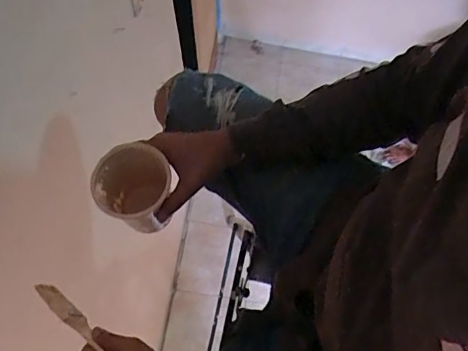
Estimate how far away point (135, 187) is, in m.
0.516
